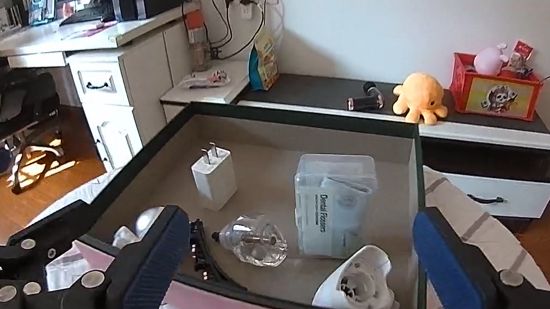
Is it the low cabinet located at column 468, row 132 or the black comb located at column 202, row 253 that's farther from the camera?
low cabinet
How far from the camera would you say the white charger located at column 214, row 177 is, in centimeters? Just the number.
30.6
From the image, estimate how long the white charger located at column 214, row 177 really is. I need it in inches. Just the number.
2.4
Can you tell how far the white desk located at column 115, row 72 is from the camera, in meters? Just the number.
0.999
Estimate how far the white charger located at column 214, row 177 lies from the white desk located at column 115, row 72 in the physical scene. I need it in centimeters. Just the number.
90.5
